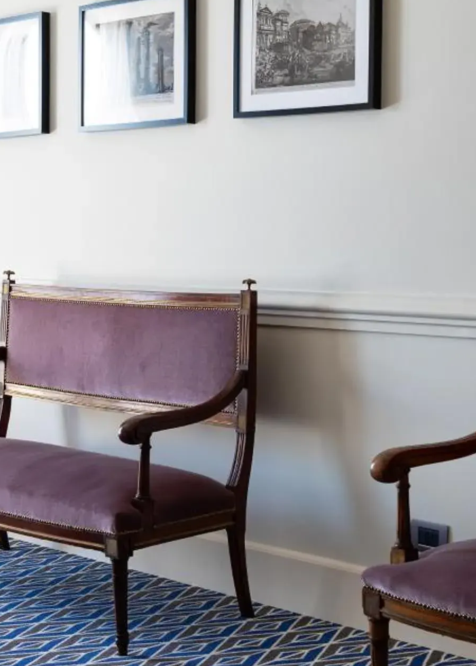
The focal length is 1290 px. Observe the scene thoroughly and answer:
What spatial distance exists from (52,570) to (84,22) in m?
2.12

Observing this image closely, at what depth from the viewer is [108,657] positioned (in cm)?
394

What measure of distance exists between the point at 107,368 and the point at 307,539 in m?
0.93

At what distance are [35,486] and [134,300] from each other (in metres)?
0.83

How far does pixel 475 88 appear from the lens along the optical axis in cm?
393

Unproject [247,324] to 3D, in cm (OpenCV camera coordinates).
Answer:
(3, -3, 428)

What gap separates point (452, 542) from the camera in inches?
148

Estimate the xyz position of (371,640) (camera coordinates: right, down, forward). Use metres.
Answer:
(0.34, 0.80, 3.46)

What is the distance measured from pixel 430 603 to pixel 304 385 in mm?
1363

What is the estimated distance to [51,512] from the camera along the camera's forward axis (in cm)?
401

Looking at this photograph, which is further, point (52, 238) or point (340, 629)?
point (52, 238)

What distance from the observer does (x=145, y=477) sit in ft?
12.9

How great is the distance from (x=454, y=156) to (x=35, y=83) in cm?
198

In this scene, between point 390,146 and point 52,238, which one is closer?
point 390,146

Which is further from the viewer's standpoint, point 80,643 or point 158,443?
point 158,443

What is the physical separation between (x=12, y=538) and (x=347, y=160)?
89.8 inches

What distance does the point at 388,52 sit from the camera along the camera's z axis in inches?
162

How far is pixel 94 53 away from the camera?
4958 millimetres

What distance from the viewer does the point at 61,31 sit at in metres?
5.13

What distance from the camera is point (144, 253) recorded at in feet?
15.9

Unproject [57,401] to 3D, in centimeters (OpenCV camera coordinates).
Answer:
(-68, 26, 487)
